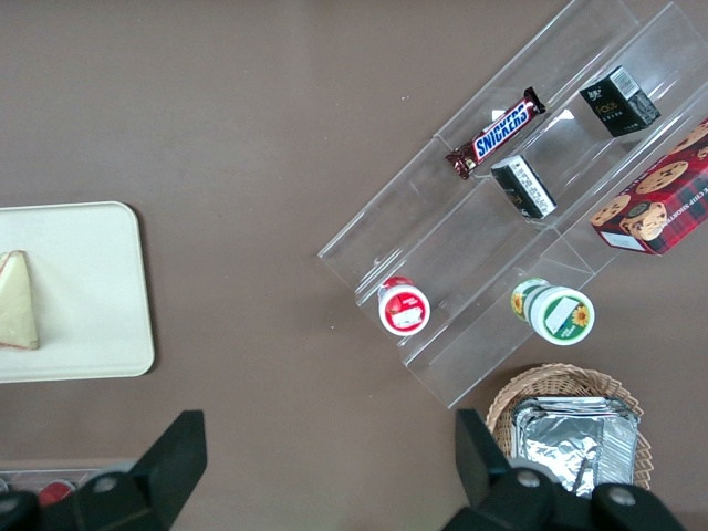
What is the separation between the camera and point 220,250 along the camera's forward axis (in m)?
0.622

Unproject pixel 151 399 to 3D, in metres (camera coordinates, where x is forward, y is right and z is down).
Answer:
(0.656, -0.312, 0.205)

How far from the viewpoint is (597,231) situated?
46.5 cm

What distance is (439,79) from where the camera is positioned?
0.584m

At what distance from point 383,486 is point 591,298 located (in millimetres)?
414

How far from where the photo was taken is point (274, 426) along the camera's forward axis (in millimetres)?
658

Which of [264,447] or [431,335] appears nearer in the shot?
[431,335]

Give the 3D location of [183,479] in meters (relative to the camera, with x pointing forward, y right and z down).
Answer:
(0.125, -0.050, 0.062)

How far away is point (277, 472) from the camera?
66.7cm

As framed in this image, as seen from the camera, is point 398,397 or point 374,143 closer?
point 374,143

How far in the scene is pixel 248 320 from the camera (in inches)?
25.06

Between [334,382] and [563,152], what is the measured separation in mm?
453

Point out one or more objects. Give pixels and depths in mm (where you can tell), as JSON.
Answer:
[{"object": "tray", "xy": [93, 288], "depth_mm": 630}, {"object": "sandwich", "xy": [17, 299]}]

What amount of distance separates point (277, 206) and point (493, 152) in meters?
0.294

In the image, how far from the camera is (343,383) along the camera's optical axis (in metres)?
0.648

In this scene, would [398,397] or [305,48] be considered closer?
[305,48]

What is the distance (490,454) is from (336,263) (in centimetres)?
51.9

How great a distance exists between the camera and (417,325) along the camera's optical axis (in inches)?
16.85
